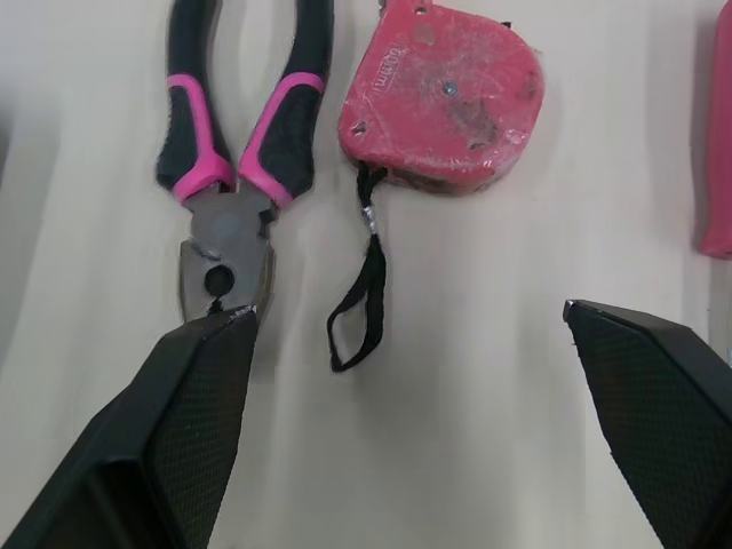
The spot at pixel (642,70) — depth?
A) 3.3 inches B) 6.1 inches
B)
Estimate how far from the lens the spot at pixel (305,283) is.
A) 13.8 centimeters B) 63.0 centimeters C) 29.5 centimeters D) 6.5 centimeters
A)
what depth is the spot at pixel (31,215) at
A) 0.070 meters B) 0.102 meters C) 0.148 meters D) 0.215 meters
C)
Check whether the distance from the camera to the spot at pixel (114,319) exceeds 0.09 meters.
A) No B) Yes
B)
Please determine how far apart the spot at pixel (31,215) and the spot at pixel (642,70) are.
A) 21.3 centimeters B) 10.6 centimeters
A)
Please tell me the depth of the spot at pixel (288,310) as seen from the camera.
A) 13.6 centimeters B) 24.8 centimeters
A)
